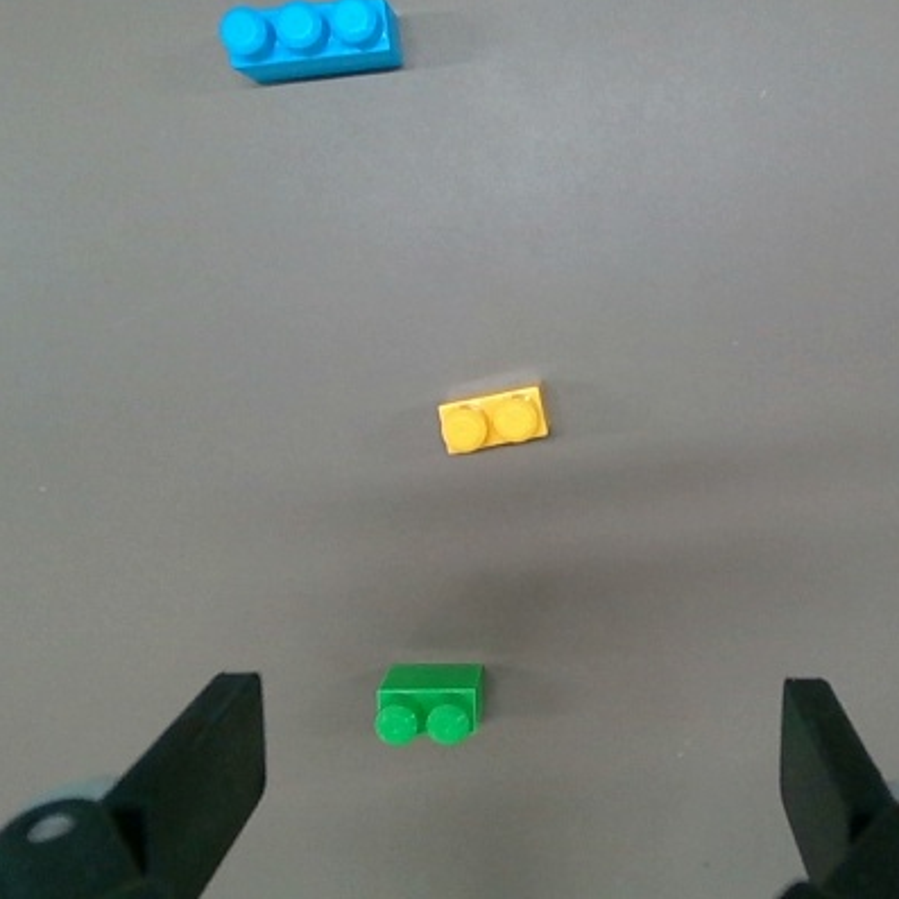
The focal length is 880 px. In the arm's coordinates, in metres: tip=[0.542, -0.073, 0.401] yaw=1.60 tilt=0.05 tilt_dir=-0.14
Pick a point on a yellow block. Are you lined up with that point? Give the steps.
Yellow block: at (508, 417)
Going straight down, the gripper lands at: (571, 377)
Gap right in the picture ≈ -0.038 m
Gap up in the picture ≈ -0.018 m
Picture right, in the arm's axes = (cos(yaw), sin(yaw)) = (cos(1.60), sin(1.60)) = (-0.029, 1.000)
Picture up, in the arm's axes = (-sin(yaw), cos(yaw)) = (-1.000, -0.029)
Move = gap right * picture right + gap up * picture up = -0.038 * (-0.029, 1.000) + (-0.018) * (-1.000, -0.029) = (0.019, -0.037) m
Goal = tip + move = (0.542, -0.073) + (0.019, -0.037) = (0.561, -0.110) m
Length of the move = sqrt(0.019^2 + (-0.037)^2) = 0.042 m
Lined up (within 0.02 m)? 0.042 >= 0.02, so no
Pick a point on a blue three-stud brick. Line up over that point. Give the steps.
Blue three-stud brick: at (300, 39)
Going straight down, the gripper lands at: (571, 377)
Gap right in the picture ≈ -0.150 m
Gap up in the picture ≈ 0.205 m
Picture right, in the arm's axes = (cos(yaw), sin(yaw)) = (cos(1.60), sin(1.60)) = (-0.029, 1.000)
Picture up, in the arm's axes = (-sin(yaw), cos(yaw)) = (-1.000, -0.029)
Move = gap right * picture right + gap up * picture up = -0.150 * (-0.029, 1.000) + 0.205 * (-1.000, -0.029) = (-0.201, -0.156) m
Goal = tip + move = (0.542, -0.073) + (-0.201, -0.156) = (0.341, -0.229) m
Length of the move = sqrt((-0.201)^2 + (-0.156)^2) = 0.254 m
Already lined up (within 0.02 m)? 0.254 >= 0.02, so no
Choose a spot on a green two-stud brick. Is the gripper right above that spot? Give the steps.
Green two-stud brick: at (435, 700)
Going straight down, the gripper lands at: (571, 377)
Gap right in the picture ≈ -0.090 m
Gap up in the picture ≈ -0.201 m
Picture right, in the arm's axes = (cos(yaw), sin(yaw)) = (cos(1.60), sin(1.60)) = (-0.029, 1.000)
Picture up, in the arm's axes = (-sin(yaw), cos(yaw)) = (-1.000, -0.029)
Move = gap right * picture right + gap up * picture up = -0.090 * (-0.029, 1.000) + (-0.201) * (-1.000, -0.029) = (0.204, -0.084) m
Goal = tip + move = (0.542, -0.073) + (0.204, -0.084) = (0.746, -0.157) m
Length of the move = sqrt(0.204^2 + (-0.084)^2) = 0.221 m
Lined up (within 0.02 m)? 0.221 >= 0.02, so no
